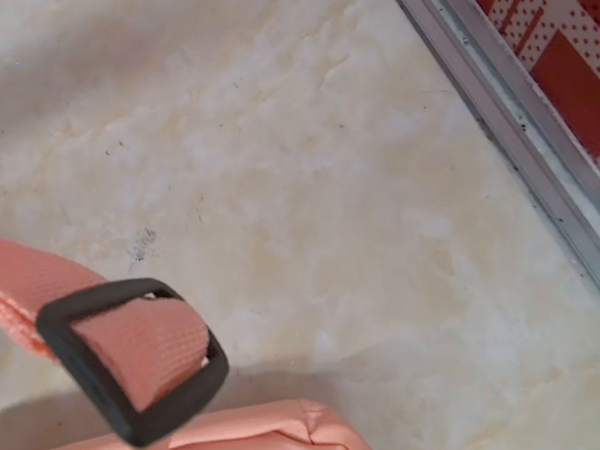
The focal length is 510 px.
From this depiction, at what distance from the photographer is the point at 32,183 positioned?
1.074ft

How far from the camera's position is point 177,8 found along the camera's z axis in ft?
1.206

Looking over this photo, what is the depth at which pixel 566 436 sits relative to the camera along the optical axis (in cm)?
28.5

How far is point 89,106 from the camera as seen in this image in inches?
13.60

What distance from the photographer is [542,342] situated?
299mm

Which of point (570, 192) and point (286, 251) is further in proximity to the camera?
point (570, 192)

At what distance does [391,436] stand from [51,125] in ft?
0.944

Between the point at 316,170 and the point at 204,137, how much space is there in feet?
0.243

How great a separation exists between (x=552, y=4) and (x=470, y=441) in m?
0.235

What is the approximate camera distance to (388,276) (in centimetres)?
30.9

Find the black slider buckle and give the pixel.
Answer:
(132, 357)

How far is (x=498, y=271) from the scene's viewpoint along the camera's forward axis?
0.310 metres

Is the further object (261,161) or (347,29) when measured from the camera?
(347,29)

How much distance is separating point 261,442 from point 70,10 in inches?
12.60

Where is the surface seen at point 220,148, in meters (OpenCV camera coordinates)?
(-0.053, -0.046, 0.335)

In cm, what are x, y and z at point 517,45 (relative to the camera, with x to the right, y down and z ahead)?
(13.0, -10.6, 40.0)

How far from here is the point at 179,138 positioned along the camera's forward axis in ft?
1.105

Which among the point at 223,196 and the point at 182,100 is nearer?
the point at 223,196
